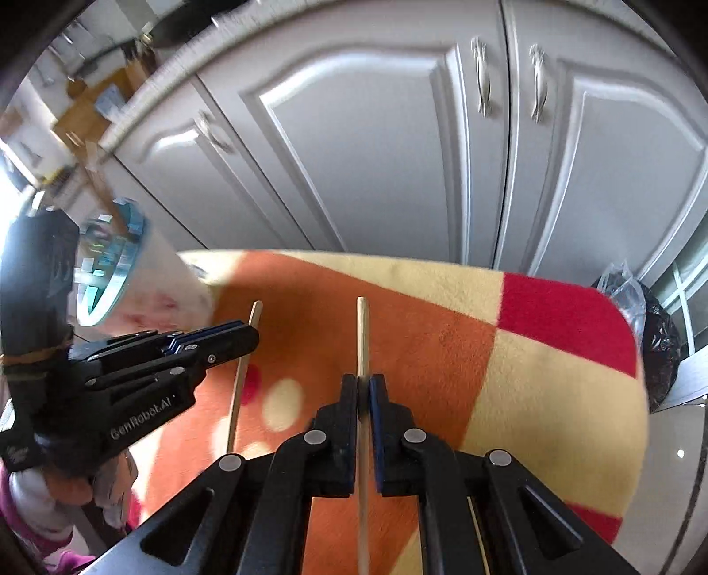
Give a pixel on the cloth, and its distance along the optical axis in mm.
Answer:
(553,397), 137 mm

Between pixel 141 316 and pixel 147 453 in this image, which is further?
pixel 147 453

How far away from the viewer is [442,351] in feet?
0.575

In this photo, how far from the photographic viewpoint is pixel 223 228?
0.702 m

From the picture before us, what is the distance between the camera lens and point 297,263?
0.249 m

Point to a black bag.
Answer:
(655,336)

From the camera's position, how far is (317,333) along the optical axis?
0.690 ft

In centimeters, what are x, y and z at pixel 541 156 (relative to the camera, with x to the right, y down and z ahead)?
(26.2, -22.2, 27.1)

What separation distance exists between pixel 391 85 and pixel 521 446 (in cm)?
39.8

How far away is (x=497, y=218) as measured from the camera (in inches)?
16.46

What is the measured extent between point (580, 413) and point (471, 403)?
0.265 feet

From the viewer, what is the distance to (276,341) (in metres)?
0.219

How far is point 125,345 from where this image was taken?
11.8 centimetres

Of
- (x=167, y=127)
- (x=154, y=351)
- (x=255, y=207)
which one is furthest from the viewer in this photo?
(x=255, y=207)

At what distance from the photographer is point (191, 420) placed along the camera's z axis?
0.694 feet

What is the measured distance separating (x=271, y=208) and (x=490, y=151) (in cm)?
46.7

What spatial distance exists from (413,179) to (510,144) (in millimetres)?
174

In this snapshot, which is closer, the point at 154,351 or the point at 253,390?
the point at 154,351

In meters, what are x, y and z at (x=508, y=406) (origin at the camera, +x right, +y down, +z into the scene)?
(0.096, 0.058, 0.146)

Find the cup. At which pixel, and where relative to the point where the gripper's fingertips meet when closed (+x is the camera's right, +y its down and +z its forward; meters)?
(163, 292), offset (-0.167, -0.055, 0.064)
